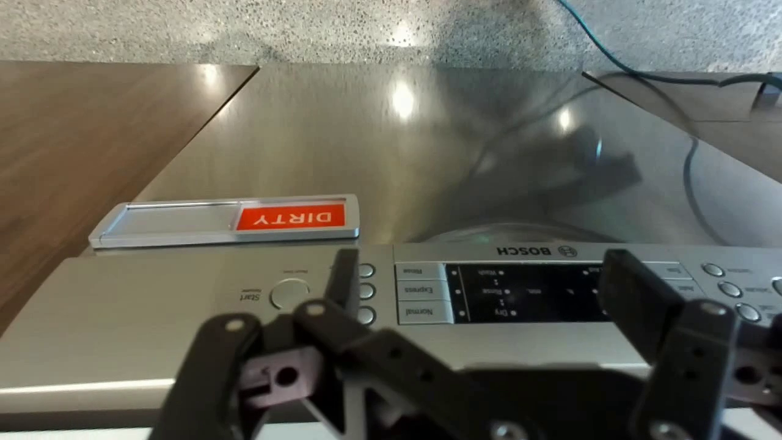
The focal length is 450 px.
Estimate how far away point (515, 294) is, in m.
0.256
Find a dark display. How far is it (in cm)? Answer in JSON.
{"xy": [531, 294], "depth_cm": 25.6}
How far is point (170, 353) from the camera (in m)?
0.223
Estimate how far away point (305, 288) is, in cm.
25.3
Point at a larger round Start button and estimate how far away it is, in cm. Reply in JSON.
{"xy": [289, 294], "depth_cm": 25.0}
